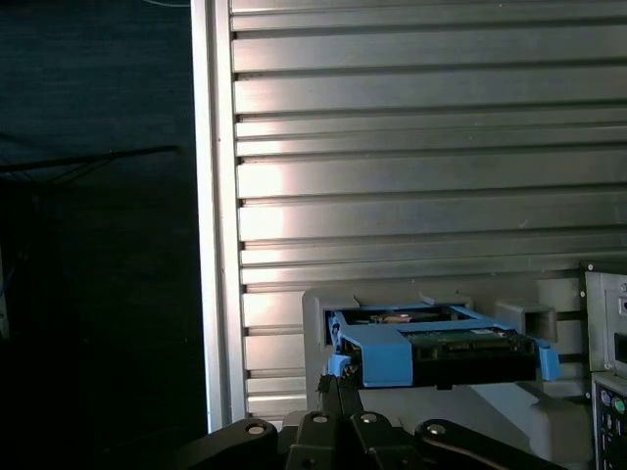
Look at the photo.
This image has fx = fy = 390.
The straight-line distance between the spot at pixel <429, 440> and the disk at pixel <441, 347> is 0.105 meters.
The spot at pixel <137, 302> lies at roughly 1.142 meters from the camera.
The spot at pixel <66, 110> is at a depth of 1.163 meters.
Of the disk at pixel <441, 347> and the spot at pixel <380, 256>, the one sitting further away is the spot at pixel <380, 256>.
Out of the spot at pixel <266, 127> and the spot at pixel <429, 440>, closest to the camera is the spot at pixel <429, 440>.
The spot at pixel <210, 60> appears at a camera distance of 0.358 meters.
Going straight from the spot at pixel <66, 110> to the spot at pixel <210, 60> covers 1.061 meters.
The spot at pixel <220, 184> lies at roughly 0.359 meters from the camera.
